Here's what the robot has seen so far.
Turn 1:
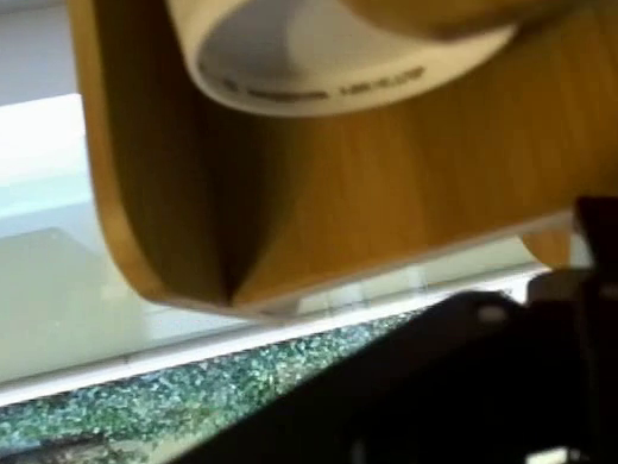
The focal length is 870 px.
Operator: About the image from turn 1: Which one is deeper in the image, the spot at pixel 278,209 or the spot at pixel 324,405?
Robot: the spot at pixel 278,209
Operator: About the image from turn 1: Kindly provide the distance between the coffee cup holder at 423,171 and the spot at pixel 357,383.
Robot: 9.8 cm
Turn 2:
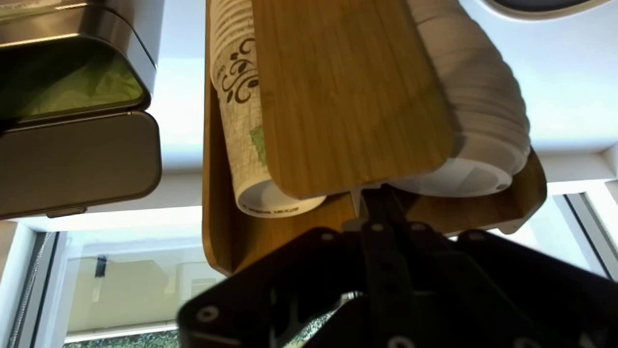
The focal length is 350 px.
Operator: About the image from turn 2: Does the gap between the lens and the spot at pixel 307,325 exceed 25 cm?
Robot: no
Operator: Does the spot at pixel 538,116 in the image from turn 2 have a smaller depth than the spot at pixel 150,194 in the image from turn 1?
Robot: no
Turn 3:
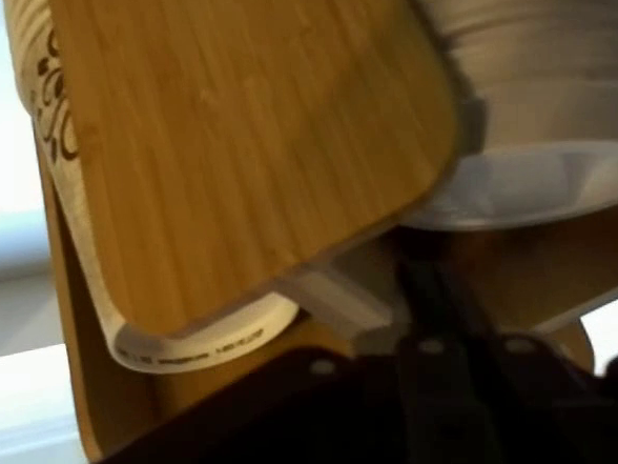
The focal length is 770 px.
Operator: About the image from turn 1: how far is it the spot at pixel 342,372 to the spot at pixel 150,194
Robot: 7.8 cm
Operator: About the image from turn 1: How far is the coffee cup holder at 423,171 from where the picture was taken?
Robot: 19.6 cm
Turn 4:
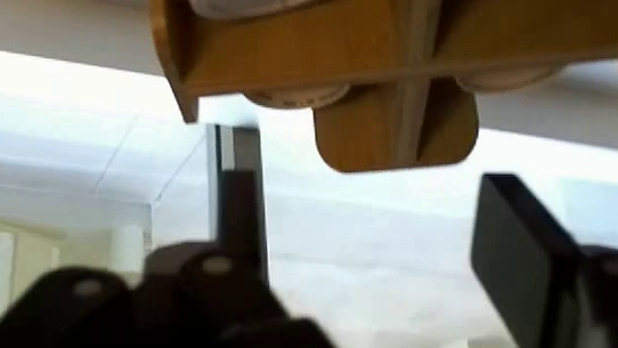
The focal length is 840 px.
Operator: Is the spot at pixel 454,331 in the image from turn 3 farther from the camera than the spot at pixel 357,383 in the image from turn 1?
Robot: yes
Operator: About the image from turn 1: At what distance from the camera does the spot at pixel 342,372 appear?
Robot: 10.9 cm
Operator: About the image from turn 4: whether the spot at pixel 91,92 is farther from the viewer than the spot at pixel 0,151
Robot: no
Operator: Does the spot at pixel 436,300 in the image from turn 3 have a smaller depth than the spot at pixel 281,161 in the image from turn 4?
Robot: yes
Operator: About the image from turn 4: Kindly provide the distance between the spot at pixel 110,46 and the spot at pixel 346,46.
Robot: 72.3 cm
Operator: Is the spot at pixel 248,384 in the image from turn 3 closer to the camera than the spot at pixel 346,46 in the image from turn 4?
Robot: yes
